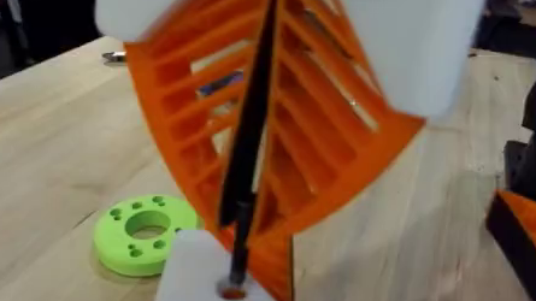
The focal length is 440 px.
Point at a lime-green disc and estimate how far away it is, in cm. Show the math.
Pixel: (137, 229)
Endpoints: (111, 269), (168, 196)
Size in the image = sqrt((168 - 111)^2 + (269 - 196)^2) = 93 px
Real size: about 8.5 cm
Depth = focal length * real size / size in the image = 440 * 8.5 / 93 = 40.2 cm
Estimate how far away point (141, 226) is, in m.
0.399
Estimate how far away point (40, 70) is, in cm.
67.5
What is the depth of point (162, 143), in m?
0.143
